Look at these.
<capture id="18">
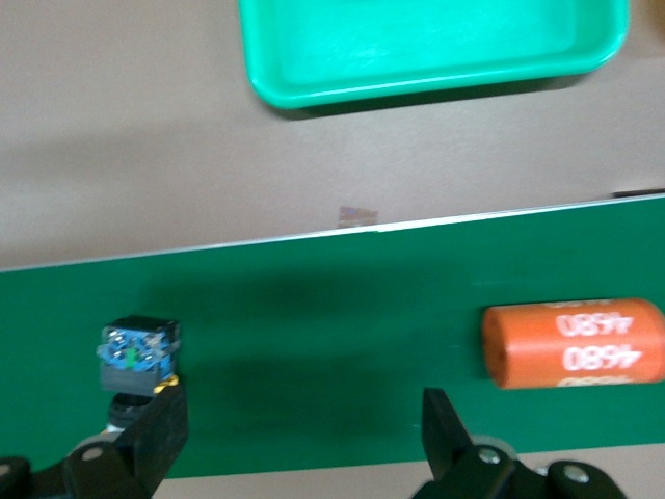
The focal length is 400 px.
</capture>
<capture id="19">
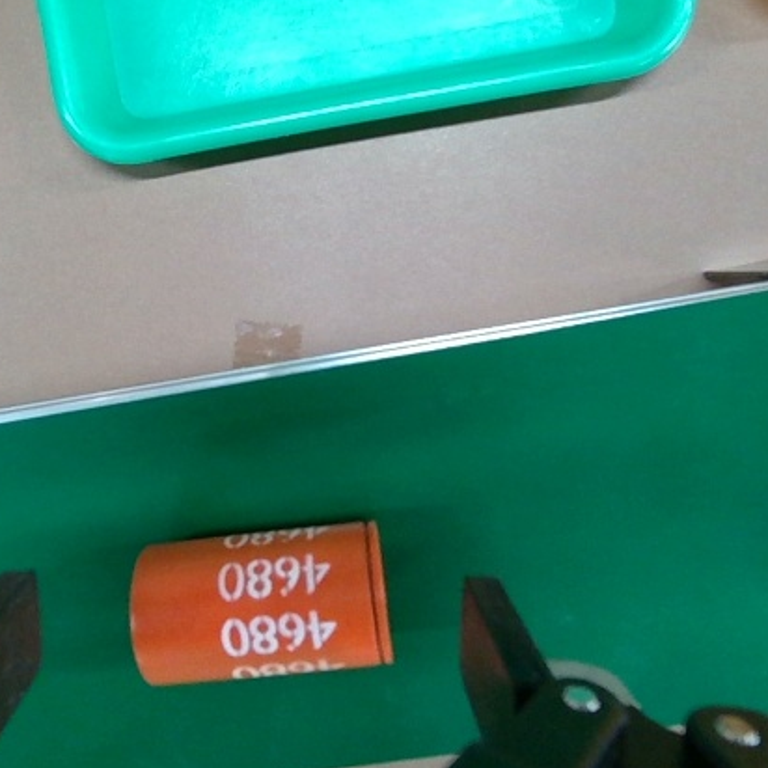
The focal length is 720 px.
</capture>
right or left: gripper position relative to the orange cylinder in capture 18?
left
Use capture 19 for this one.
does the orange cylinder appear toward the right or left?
left
